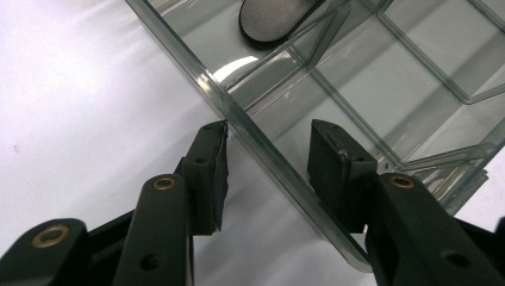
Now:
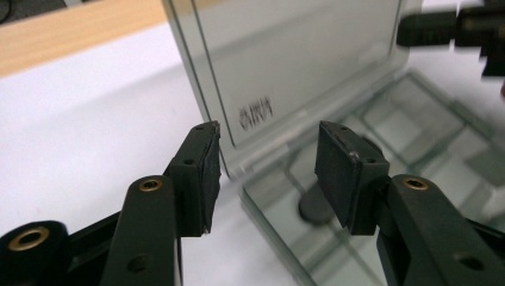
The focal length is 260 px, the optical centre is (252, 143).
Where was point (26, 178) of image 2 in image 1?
out of view
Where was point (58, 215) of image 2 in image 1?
out of view
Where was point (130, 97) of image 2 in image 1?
out of view
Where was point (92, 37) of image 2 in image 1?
out of view
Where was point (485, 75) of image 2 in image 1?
moved
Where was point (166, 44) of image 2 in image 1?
out of view
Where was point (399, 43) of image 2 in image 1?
moved
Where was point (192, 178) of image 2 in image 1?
on the gripper
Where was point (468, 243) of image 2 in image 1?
on the gripper
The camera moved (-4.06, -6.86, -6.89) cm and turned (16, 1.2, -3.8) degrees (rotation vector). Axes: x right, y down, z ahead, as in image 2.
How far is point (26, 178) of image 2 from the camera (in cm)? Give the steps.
In image 1: out of view, so can't triangulate
Depth ≈ 18.9 cm
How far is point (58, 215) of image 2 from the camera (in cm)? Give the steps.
In image 1: out of view, so can't triangulate
Depth ≈ 18.0 cm
